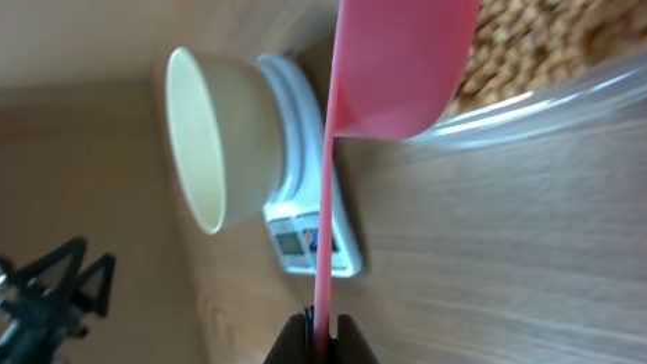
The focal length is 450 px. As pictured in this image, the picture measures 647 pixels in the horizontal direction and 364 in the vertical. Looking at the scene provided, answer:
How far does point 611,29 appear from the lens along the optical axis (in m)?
0.14

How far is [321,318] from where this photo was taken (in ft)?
0.28

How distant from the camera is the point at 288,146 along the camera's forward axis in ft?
1.26

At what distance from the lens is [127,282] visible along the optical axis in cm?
109.7

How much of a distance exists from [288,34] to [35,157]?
2.901 feet

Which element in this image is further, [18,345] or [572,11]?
[18,345]

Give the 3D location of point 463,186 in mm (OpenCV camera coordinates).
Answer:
(85, 3, 274)

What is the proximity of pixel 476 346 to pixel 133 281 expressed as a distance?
1.00 metres

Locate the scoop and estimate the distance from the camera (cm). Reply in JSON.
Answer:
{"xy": [386, 35], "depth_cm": 11.1}

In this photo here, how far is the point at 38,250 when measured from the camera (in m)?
1.02

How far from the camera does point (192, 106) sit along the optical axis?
46.5cm

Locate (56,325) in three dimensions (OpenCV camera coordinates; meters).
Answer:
(-0.280, 0.151, 0.471)

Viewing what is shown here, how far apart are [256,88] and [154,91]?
0.81 meters

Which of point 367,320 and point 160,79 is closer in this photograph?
point 367,320

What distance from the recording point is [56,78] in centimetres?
100.9

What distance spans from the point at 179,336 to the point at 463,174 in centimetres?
104.8

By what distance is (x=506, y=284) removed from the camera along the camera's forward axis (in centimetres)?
25.9

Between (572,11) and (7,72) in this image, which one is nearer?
(572,11)
